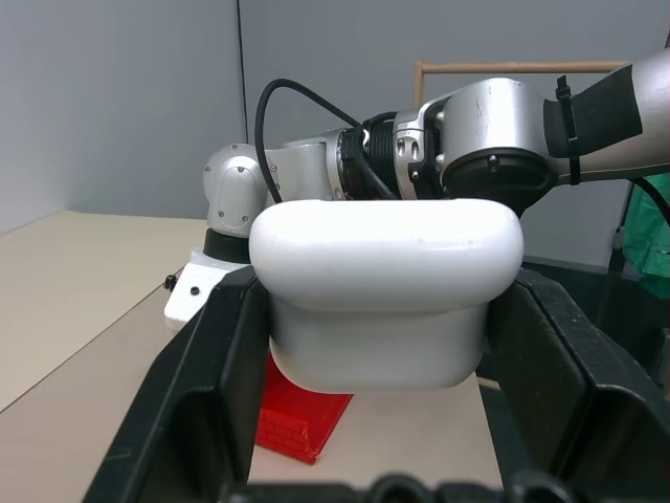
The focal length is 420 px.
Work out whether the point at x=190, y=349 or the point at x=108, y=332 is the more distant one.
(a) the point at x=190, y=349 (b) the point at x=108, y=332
(b)

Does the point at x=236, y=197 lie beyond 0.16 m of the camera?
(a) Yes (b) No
(a)

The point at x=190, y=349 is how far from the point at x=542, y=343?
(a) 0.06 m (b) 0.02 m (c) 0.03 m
(a)

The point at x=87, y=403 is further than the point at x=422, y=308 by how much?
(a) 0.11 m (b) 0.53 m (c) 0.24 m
(c)

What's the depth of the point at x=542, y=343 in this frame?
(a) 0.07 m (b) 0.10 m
(a)

